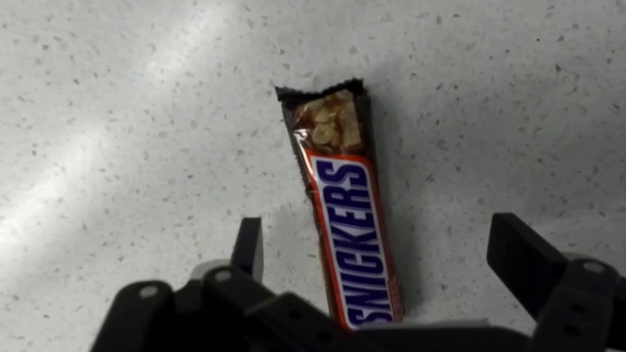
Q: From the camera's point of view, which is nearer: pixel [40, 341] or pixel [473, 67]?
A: Pixel [473, 67].
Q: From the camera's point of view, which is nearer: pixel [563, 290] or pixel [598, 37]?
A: Pixel [563, 290].
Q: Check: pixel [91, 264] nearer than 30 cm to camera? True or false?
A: True.
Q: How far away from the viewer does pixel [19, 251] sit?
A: 19 cm.
